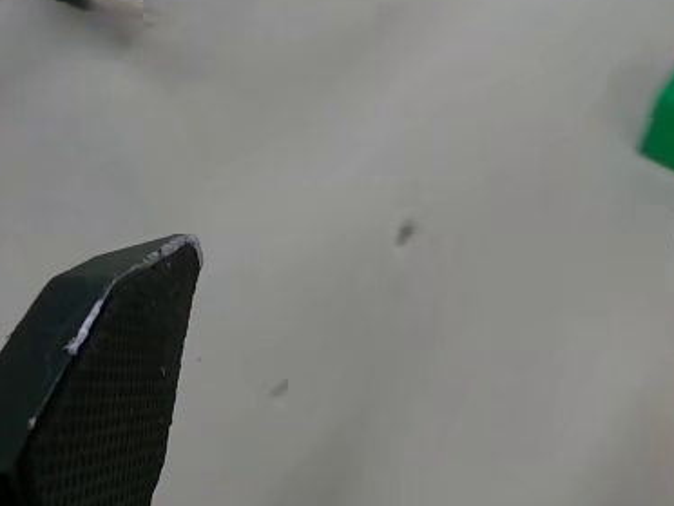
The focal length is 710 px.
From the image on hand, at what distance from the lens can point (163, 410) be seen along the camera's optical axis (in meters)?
0.090

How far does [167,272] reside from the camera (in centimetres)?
9.3

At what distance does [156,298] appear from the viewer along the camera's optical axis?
0.088 metres

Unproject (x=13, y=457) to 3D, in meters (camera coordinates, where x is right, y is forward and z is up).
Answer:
(-0.026, 0.058, -0.016)

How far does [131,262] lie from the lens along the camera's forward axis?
3.36 inches

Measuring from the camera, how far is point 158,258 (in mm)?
90

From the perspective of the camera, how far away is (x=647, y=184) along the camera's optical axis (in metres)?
0.232

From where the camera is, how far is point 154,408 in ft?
0.283

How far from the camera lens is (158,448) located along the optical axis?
0.088 meters

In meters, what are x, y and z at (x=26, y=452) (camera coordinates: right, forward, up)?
(-0.025, 0.059, -0.016)

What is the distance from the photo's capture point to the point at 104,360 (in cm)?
7.1
